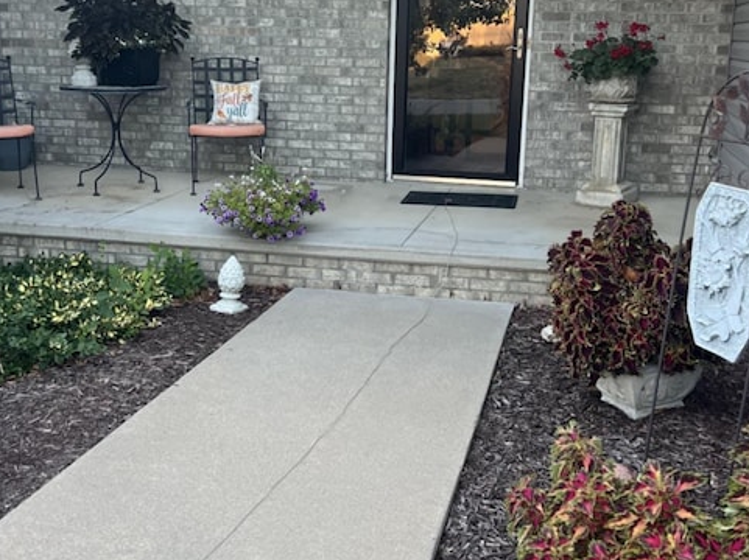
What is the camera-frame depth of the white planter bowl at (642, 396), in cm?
329.7
